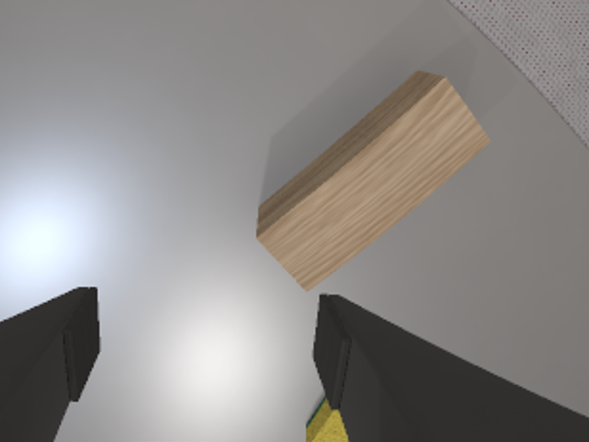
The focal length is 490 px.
Looking through the camera, the spot at (299, 173) is about 34 cm away.
Comparing the block at (370, 178) and the spot at (471, 339), the smaller distance from the camera belongs to the block at (370, 178).
Of the spot at (523, 123) and the spot at (310, 402), the one in front from the camera's view is the spot at (523, 123).
The estimated depth of the spot at (456, 119) from the camera is 27 cm.
The estimated distance from the block at (370, 178) to the spot at (471, 339) is 21 cm.
The depth of the spot at (176, 339) is 39 cm.
The picture puts the spot at (46, 221) at a depth of 35 cm.
As the crow flies, the spot at (310, 402) to the spot at (299, 173) is 21 cm.
